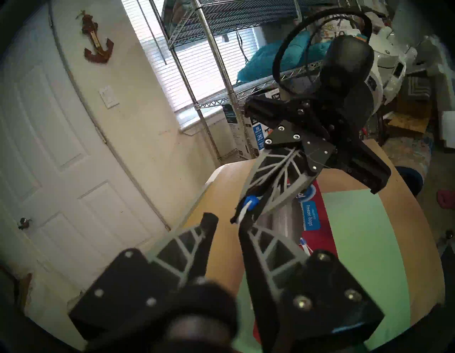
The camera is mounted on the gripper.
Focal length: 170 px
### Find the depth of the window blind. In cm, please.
106.8 cm.

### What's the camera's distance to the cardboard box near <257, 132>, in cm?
79.7 cm.

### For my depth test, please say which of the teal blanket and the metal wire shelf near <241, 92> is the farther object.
The teal blanket.

